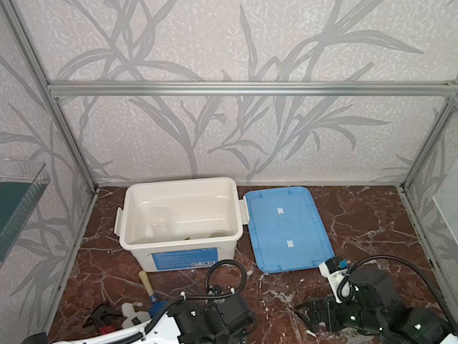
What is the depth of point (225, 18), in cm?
84.7
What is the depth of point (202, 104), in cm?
103.2
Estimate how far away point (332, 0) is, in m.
0.82
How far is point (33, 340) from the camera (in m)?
0.44
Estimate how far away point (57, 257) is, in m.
1.06
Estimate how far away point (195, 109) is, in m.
1.05
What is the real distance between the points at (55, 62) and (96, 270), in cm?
60.5
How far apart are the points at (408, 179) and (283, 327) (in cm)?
76.7
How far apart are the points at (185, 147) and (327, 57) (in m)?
0.53
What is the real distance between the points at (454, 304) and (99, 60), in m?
1.24
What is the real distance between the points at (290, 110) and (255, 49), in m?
0.23
